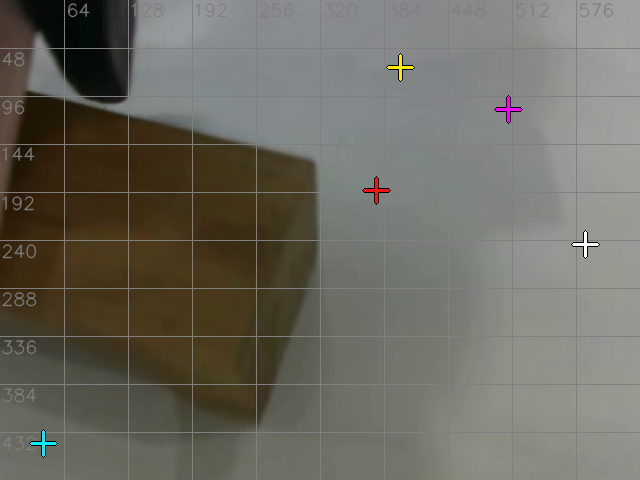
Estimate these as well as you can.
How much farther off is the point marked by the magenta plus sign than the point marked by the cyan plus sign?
Looks like 2.5 cm.
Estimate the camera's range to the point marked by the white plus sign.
Roughly 14.1 cm.
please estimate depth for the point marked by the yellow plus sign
It's 16.0 cm away.
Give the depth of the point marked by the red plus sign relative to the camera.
Close to 14.7 cm.
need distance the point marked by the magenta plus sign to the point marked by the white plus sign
My estimate is 3.3 cm.
